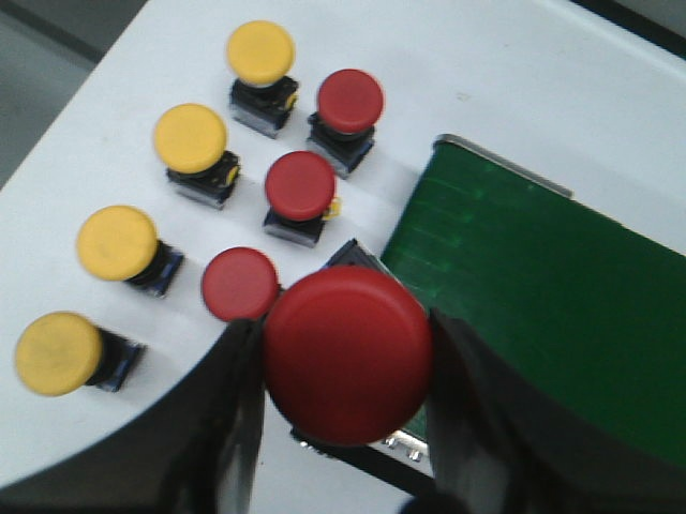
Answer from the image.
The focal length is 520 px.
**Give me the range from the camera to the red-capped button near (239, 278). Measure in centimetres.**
Around 26.0 cm.

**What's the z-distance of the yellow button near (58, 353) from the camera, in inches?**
Its depth is about 9.7 in.

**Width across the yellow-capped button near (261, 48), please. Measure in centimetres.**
About 3.7 cm.

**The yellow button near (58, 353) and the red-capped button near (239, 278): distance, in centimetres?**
Just about 8.9 cm.

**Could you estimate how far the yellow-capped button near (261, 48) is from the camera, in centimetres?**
About 29.2 cm from the camera.

